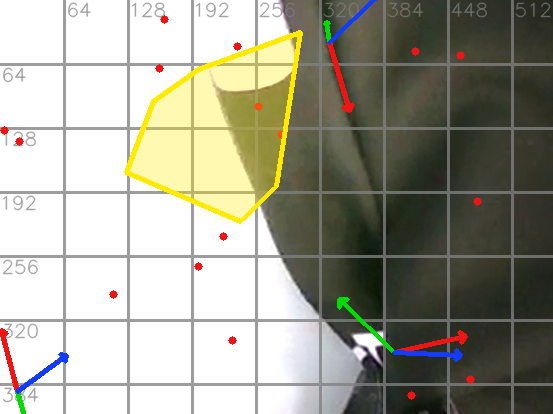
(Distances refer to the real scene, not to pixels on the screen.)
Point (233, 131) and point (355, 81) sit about 2 centimetres from each other.
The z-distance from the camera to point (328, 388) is 14 centimetres.
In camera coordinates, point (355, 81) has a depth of 12 centimetres.
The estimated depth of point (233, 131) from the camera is 12 centimetres.
